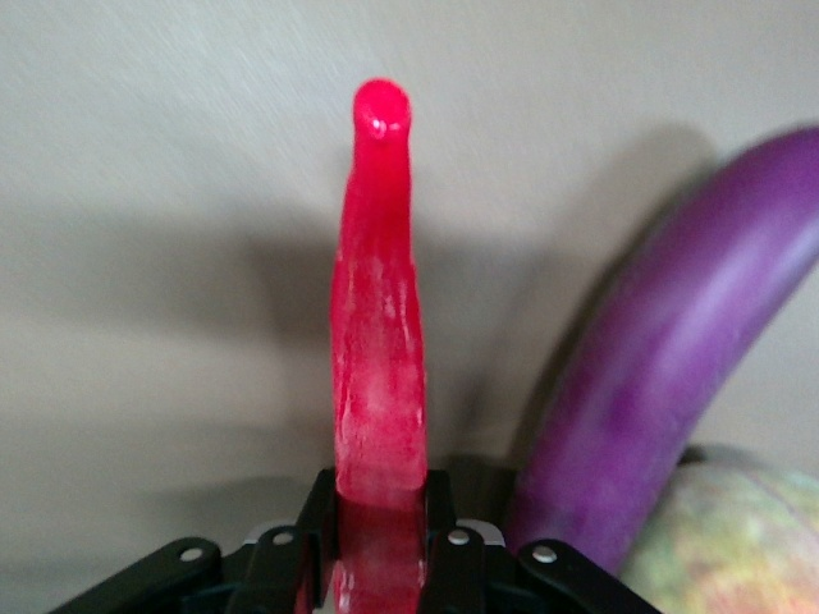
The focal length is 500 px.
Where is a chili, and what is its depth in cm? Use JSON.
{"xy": [380, 296], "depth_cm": 11.8}
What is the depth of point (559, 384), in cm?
15.2
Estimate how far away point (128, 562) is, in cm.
15.1
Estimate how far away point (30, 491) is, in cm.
13.9
